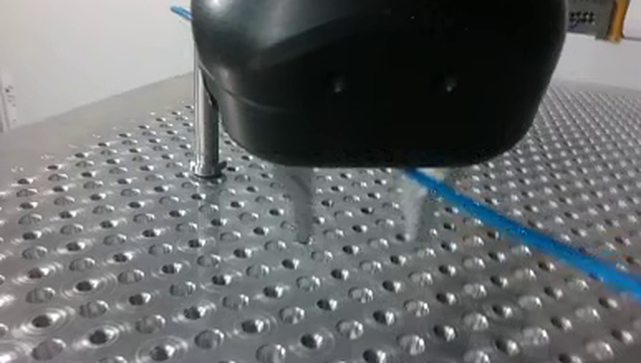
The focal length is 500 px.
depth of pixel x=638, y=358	161 mm
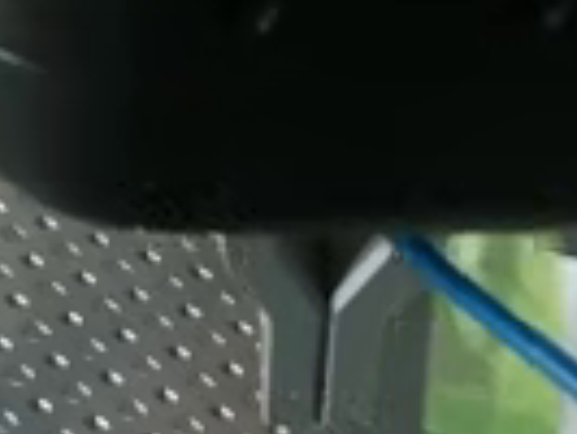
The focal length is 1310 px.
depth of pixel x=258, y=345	475 mm
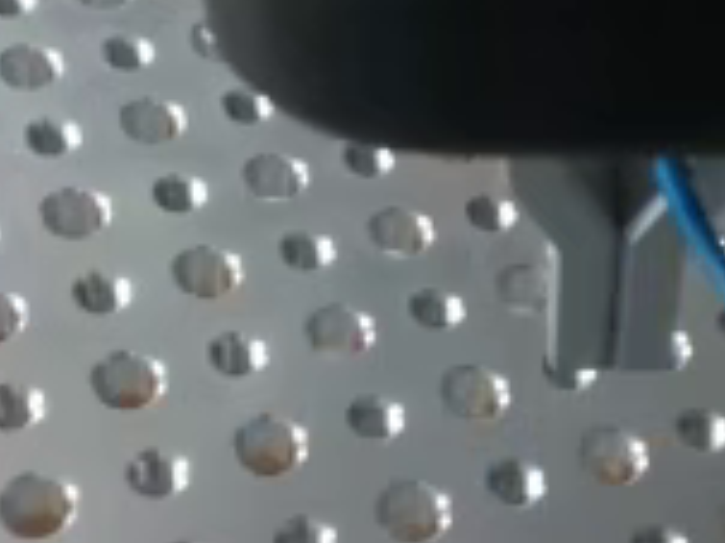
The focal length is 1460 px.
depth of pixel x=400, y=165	217 mm
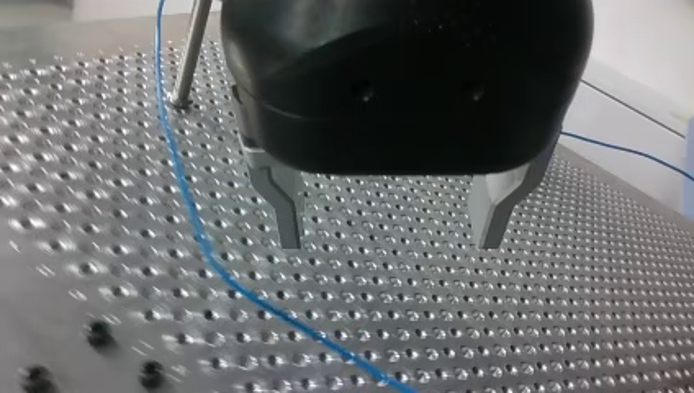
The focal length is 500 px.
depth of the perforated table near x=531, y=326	360 mm
